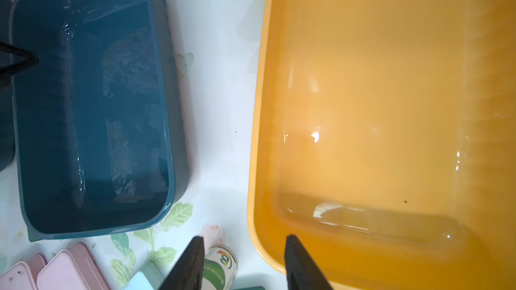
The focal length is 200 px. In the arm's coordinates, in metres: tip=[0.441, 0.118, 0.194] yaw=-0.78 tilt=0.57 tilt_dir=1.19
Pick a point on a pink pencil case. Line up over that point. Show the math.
Pink pencil case: pixel (70, 277)
Going straight down, the gripper lands at: (276, 177)
Error right in the image: about -0.316 m
Error up in the image: about -0.157 m
Image right, in the arm's axes = (cos(yaw), sin(yaw)) = (cos(-0.78), sin(-0.78)) = (0.711, -0.703)
Image up, in the arm's axes = (-sin(yaw), cos(yaw)) = (0.703, 0.711)
Move = error right * image right + error up * image up = -0.316 * (0.711, -0.703) + (-0.157) * (0.703, 0.711) = (-0.335, 0.111) m
Target = tip + move = (0.441, 0.118) + (-0.335, 0.111) = (0.106, 0.229) m
Length of the move = sqrt((-0.335)^2 + 0.111^2) = 0.353 m
Lined up already (within 0.02 m)? 0.353 >= 0.02, so no
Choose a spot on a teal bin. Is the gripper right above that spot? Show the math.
Teal bin: pixel (102, 160)
Going straight down, the gripper lands at: (276, 177)
Error right in the image: about -0.296 m
Error up in the image: about 0.011 m
Image right, in the arm's axes = (cos(yaw), sin(yaw)) = (cos(-0.78), sin(-0.78)) = (0.711, -0.703)
Image up, in the arm's axes = (-sin(yaw), cos(yaw)) = (0.703, 0.711)
Move = error right * image right + error up * image up = -0.296 * (0.711, -0.703) + 0.011 * (0.703, 0.711) = (-0.203, 0.216) m
Target = tip + move = (0.441, 0.118) + (-0.203, 0.216) = (0.238, 0.334) m
Length of the move = sqrt((-0.203)^2 + 0.216^2) = 0.296 m
Lined up (within 0.02 m)? 0.296 >= 0.02, so no
